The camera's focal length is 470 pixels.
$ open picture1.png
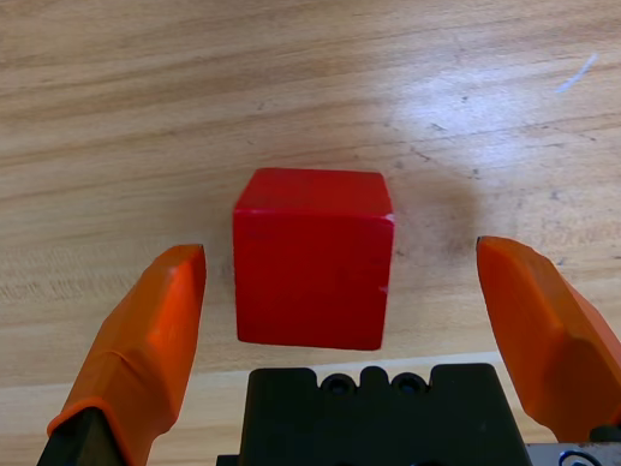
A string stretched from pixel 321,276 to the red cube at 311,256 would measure 0.6 centimetres.
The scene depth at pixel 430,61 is 13.7 centimetres.
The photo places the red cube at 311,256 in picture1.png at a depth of 11.1 centimetres.
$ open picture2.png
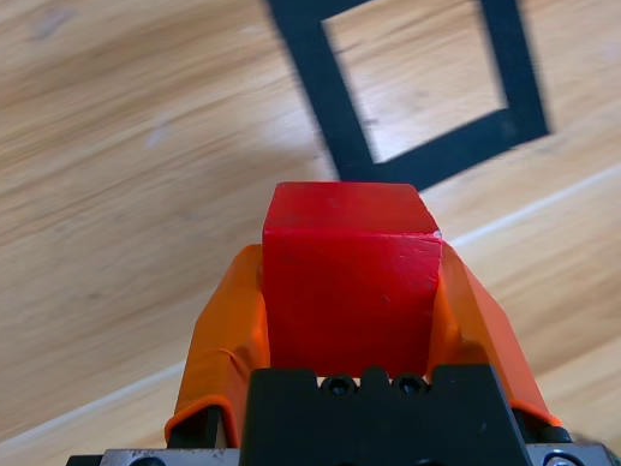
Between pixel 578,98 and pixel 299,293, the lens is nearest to pixel 299,293.
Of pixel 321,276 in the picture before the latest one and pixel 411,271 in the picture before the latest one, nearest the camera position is pixel 321,276 in the picture before the latest one.
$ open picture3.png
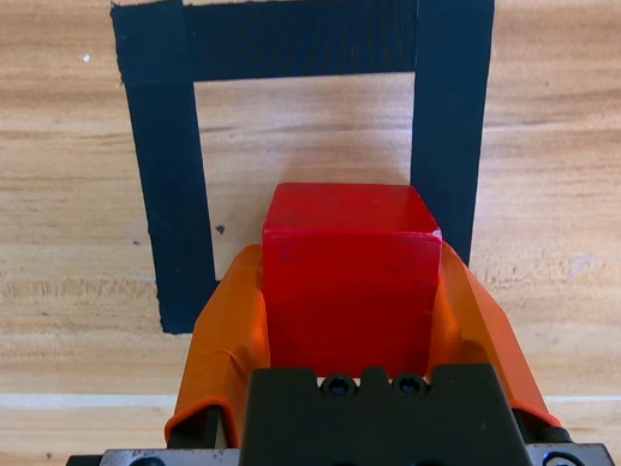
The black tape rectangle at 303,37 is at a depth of 12.8 centimetres.
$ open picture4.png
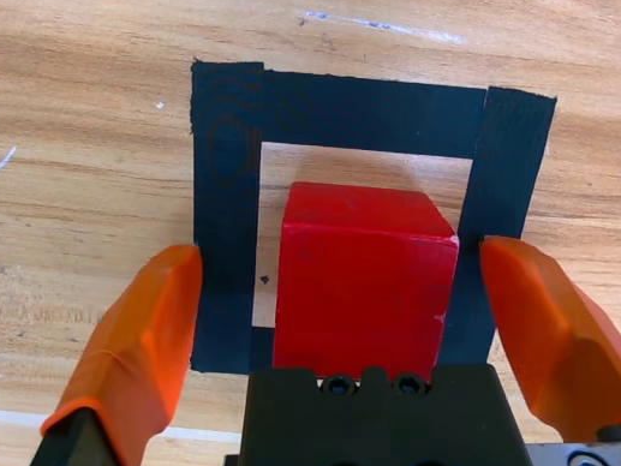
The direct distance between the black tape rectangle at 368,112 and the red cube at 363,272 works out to 5.2 centimetres.
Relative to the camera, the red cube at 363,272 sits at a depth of 10.7 centimetres.
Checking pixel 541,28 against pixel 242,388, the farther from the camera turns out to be pixel 242,388.
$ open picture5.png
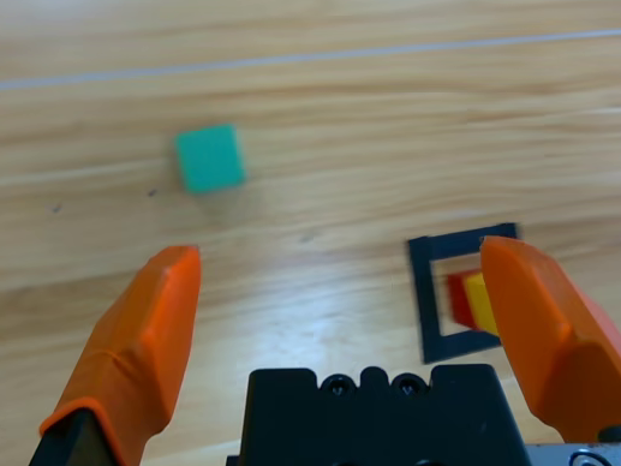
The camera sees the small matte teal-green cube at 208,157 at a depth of 31.5 centimetres.
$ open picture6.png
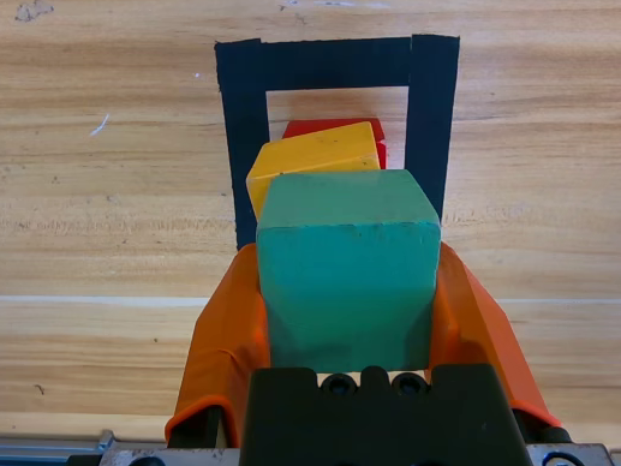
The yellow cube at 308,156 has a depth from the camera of 16.1 centimetres.
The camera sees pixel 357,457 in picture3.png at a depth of 6.6 centimetres.
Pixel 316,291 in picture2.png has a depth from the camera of 11.3 centimetres.
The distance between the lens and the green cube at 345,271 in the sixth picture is 11.0 centimetres.
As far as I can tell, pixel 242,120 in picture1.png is 14.7 centimetres from the camera.
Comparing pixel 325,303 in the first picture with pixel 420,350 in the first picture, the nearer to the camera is pixel 325,303 in the first picture.
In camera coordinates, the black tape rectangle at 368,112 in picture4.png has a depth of 13.4 centimetres.
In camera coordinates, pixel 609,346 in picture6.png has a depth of 25.9 centimetres.
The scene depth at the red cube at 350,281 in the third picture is 11.1 centimetres.
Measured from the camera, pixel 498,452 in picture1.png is 6.6 centimetres away.
